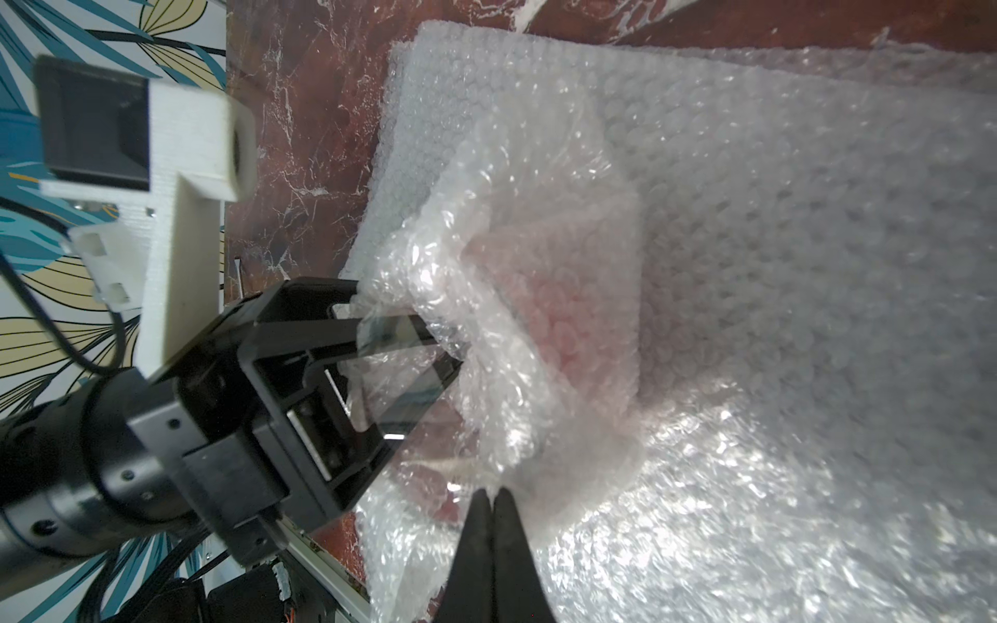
**Could you tell me how far to the left or right the bubble wrap sheet at column 808, row 502 is from the fingers?
1: 11.5cm to the right 2: 11.5cm to the left**
1

**I need the approach-axis distance from the fingertips to the bubble wrap sheet at column 808, row 502.**
2.2cm.

